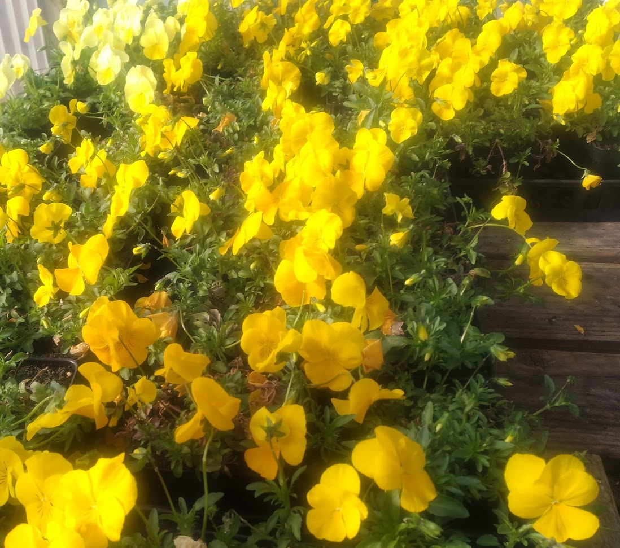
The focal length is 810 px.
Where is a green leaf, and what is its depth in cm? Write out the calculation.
Position in the image: (448, 508)
Endpoints: (429, 504), (468, 512)
Apparent span = √((468 − 429)² + (512 − 504)²) = 40 px
Real span ≈ 2.4 cm
Distance = focal length × real span ÷ apparent span = 810 × 2.4 ÷ 40 = 48.6 cm
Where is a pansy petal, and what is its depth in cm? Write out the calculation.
Position in the image: (567, 523)
Endpoints: (533, 523), (599, 524)
Apparent span = √((599 − 533)² + (524 − 523)²) = 66 px
Real span ≈ 3.7 cm
Distance = focal length × real span ÷ apparent span = 810 × 3.7 ÷ 66 = 45.4 cm
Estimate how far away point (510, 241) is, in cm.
89.8
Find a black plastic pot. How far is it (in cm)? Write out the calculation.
Position in the image: (46, 371)
Endpoints: (14, 371), (77, 371)
Apparent span = 77 − 14 = 63 px
Real span ≈ 5.3 cm
Distance = focal length × real span ÷ apparent span = 810 × 5.3 ÷ 63 = 68.1 cm
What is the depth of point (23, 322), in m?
0.72
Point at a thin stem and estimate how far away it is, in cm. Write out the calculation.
Position in the image: (205, 485)
Endpoints: (204, 540), (211, 428)
Apparent span = √((211 − 204)² + (540 − 428)²) = 112 px
Real span ≈ 6.9 cm
Distance = focal length × real span ÷ apparent span = 810 × 6.9 ÷ 112 = 49.9 cm
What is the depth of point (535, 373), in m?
0.75
